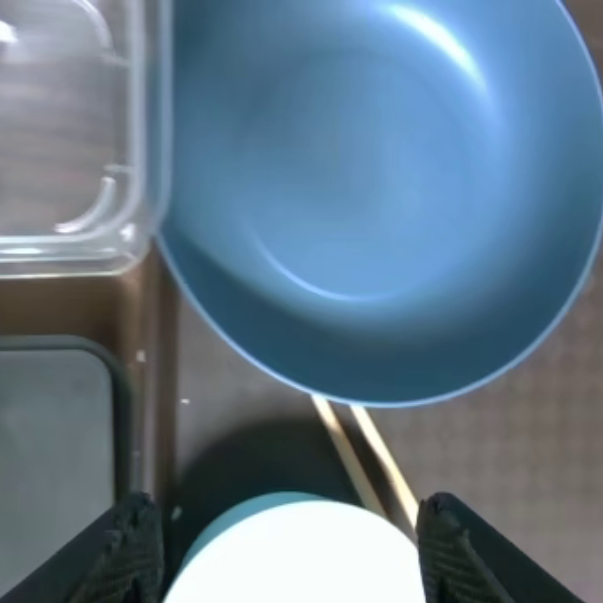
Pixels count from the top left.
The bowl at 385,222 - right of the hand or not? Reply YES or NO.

YES

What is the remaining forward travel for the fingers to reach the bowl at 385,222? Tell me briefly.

Approximately 19.9 cm.

